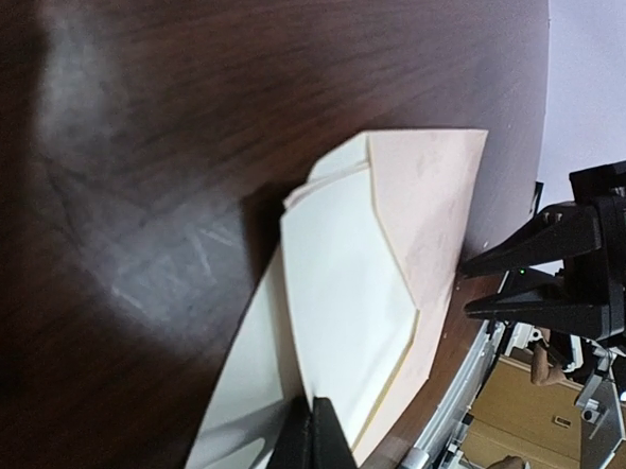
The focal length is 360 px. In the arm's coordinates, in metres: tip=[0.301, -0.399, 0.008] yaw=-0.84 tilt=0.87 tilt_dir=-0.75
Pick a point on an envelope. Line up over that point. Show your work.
Envelope: at (343, 325)
Going straight down, the gripper lands at: (303, 407)
Gap right in the picture ~ 0.015 m
Gap up in the picture ~ 0.023 m
Picture right, in the arm's axes = (cos(yaw), sin(yaw)) = (cos(-0.84), sin(-0.84)) = (0.667, -0.745)
Picture up, in the arm's axes = (-sin(yaw), cos(yaw)) = (0.745, 0.667)
Move = gap right * picture right + gap up * picture up = 0.015 * (0.667, -0.745) + 0.023 * (0.745, 0.667) = (0.027, 0.004) m
Goal = tip + move = (0.301, -0.399) + (0.027, 0.004) = (0.328, -0.395) m
Distance to move = sqrt(0.027**2 + 0.004**2) = 0.027 m
Already lined up (within 0.02 m)? 0.027 >= 0.02, so no
